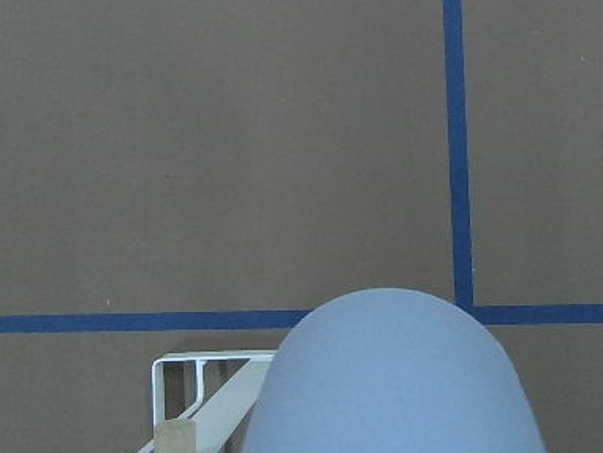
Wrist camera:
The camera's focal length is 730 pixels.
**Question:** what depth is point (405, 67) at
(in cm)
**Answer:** Looks like 39.8 centimeters.

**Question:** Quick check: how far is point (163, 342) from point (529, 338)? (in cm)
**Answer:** Looks like 20.4 centimeters.

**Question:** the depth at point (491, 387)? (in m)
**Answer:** It's roughly 0.149 meters from the lens.

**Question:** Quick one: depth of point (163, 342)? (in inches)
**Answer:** Its depth is about 16.9 inches.

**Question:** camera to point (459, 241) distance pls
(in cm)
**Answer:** Roughly 39.8 centimeters from the viewpoint.

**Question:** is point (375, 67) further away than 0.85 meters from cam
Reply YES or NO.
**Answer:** NO

